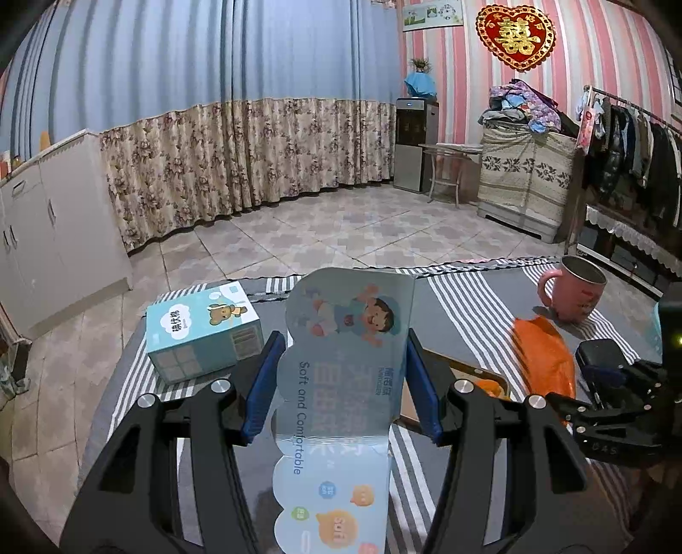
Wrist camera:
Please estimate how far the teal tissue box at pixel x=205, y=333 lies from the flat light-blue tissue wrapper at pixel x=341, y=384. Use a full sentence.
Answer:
The estimated distance from the flat light-blue tissue wrapper at pixel x=341, y=384 to the teal tissue box at pixel x=205, y=333 is 15cm.
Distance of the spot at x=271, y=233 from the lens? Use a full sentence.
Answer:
The range from the camera to the spot at x=271, y=233 is 172cm.
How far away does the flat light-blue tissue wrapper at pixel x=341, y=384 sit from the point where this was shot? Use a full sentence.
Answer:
The estimated depth of the flat light-blue tissue wrapper at pixel x=341, y=384 from the camera is 10cm.
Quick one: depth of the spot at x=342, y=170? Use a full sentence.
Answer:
The estimated depth of the spot at x=342, y=170 from the camera is 254cm.
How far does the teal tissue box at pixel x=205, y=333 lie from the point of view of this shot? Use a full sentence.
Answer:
The z-distance from the camera to the teal tissue box at pixel x=205, y=333 is 20cm.
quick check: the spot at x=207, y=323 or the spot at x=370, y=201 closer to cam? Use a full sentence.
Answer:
Checking the spot at x=207, y=323 against the spot at x=370, y=201, the one with less depth is the spot at x=207, y=323.
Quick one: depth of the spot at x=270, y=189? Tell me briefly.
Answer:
The spot at x=270, y=189 is at a depth of 216cm.
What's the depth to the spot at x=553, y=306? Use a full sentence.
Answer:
The distance from the camera to the spot at x=553, y=306 is 26cm.
